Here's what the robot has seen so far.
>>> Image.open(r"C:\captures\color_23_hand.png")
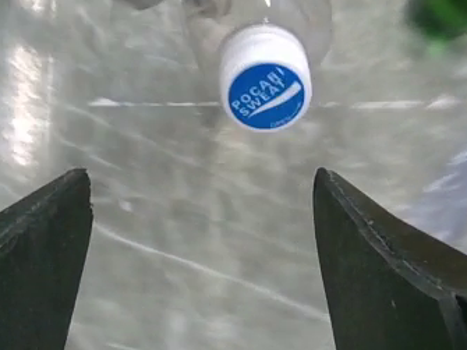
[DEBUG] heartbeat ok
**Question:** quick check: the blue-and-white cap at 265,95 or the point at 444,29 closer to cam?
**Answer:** blue-and-white cap at 265,95

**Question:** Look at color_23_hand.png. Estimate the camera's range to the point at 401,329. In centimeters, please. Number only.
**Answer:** 7.7

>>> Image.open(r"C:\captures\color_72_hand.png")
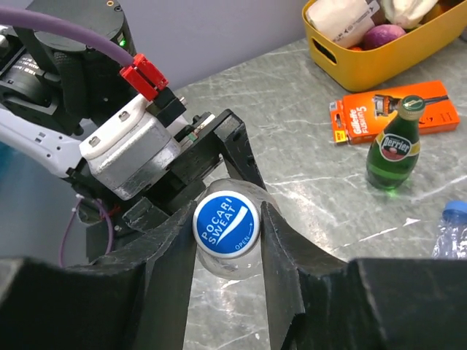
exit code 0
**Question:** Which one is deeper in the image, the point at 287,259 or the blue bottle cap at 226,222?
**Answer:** blue bottle cap at 226,222

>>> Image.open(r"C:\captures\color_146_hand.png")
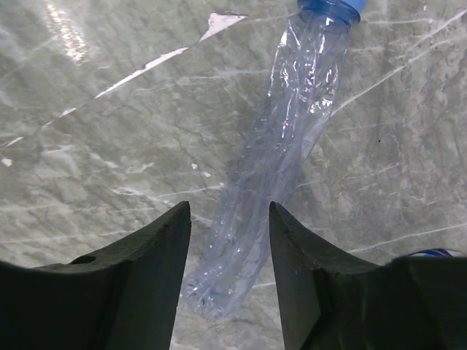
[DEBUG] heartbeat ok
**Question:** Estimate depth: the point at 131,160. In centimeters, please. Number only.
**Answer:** 19.3

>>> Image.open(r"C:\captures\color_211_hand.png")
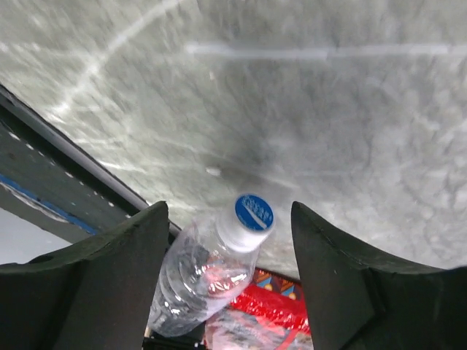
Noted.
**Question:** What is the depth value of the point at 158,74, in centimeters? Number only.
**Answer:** 13.0

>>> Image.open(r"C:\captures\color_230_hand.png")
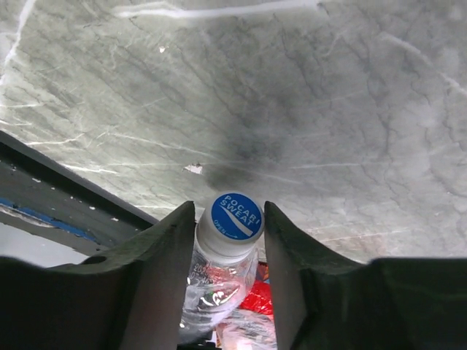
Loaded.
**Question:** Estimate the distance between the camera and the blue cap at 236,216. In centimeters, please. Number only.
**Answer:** 13.0

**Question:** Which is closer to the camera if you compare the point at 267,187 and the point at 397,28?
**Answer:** point at 397,28

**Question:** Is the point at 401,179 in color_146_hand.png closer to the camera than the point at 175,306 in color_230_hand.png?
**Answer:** no

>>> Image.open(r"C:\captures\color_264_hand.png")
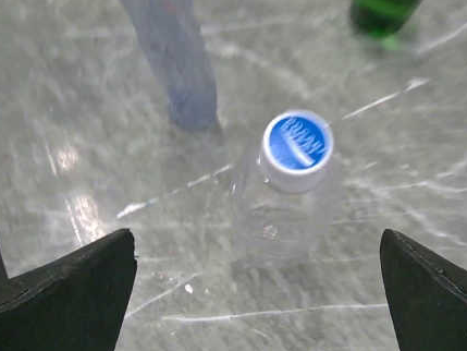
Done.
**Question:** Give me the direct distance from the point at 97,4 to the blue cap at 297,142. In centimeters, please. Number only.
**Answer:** 36.0

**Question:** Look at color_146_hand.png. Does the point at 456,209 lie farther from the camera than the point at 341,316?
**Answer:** yes

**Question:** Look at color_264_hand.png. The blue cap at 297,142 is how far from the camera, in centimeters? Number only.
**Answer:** 18.1

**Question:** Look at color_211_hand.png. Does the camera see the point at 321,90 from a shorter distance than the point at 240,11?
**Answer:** no

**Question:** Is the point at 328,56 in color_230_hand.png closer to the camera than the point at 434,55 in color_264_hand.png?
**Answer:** yes

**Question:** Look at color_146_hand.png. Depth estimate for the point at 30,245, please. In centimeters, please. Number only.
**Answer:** 21.7

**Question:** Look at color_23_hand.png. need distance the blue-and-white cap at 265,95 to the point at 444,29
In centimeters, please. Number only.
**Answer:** 37.0

